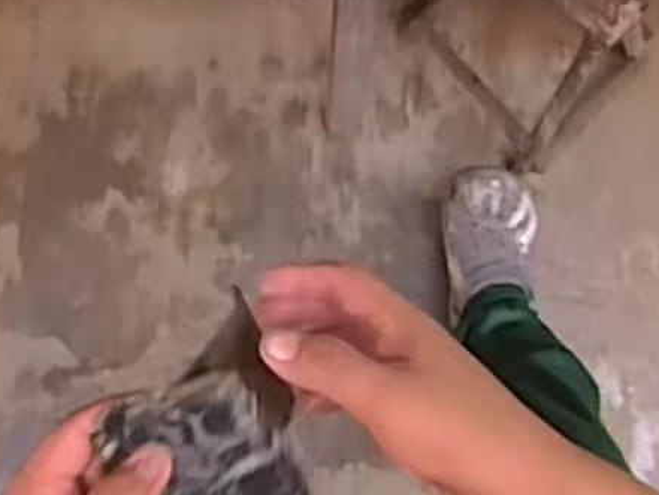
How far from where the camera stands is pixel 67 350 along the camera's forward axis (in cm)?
147.8

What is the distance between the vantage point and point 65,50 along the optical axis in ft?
5.012

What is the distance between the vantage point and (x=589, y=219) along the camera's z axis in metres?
1.501

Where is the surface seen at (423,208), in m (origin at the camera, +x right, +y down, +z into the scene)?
(0.133, -0.056, 1.435)

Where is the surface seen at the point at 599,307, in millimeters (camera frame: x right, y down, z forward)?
(392, 85, 1488)

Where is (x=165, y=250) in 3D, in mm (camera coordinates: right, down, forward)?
(-243, 3, 1485)

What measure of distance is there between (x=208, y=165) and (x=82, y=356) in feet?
1.102

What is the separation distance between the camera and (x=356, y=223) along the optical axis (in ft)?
4.882

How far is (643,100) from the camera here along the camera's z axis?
4.928 ft

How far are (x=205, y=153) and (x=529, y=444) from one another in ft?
3.754

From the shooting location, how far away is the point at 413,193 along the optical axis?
1443mm

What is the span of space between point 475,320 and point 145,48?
650 millimetres

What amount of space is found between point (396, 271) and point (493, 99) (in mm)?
283

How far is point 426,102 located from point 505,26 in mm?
168

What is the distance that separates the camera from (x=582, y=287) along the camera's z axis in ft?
4.910

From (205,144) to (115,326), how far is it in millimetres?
302

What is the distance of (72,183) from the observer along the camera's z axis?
149.5 cm

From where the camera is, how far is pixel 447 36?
59.98 inches
